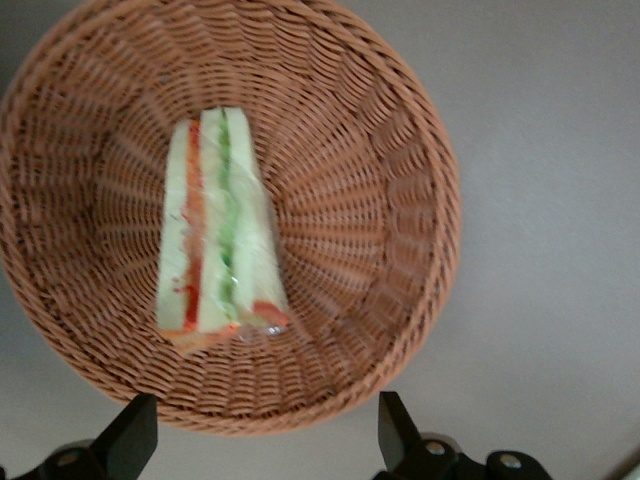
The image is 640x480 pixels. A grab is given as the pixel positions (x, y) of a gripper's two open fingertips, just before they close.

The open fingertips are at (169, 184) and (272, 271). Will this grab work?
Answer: No

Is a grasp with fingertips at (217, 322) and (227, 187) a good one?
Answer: No

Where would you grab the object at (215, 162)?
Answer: [[153, 231], [287, 199]]

